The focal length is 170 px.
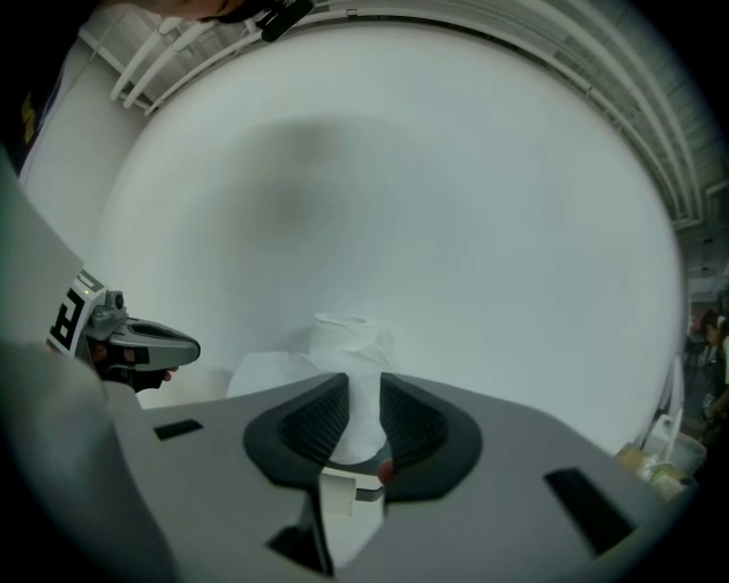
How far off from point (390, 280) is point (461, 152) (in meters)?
0.230

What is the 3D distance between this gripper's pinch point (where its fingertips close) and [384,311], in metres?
0.095

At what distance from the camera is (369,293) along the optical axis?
196mm

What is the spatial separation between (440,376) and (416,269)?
13.1cm

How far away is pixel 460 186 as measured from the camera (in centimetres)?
19.6

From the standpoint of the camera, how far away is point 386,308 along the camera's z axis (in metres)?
0.193

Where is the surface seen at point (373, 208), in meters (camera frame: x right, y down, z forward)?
(0.009, -0.100, 0.202)

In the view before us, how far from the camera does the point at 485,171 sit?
0.637 feet

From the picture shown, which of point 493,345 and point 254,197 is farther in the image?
point 254,197

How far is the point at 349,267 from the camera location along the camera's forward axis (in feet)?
0.654

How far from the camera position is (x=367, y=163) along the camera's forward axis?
8.15 inches

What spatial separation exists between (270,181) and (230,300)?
0.186m

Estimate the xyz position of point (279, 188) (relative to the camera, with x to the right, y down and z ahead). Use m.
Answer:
(-0.125, -0.147, 0.214)

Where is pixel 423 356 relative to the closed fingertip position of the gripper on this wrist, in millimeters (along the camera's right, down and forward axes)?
(73, 25, 80)

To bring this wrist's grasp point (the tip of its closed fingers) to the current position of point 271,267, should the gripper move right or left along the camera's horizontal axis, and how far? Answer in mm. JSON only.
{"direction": "left", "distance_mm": 116}

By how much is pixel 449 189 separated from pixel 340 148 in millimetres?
168

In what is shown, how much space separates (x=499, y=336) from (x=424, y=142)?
29.0 centimetres

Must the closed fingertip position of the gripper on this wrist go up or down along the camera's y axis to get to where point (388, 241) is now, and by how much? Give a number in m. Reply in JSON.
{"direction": "up", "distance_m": 0.109}

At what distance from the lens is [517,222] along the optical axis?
7.35 inches

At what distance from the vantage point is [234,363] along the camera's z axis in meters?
0.201

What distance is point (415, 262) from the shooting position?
19.4cm

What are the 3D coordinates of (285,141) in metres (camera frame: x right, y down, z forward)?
(-0.136, -0.249, 0.221)

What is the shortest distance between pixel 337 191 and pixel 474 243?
187mm

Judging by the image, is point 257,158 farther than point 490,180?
Yes
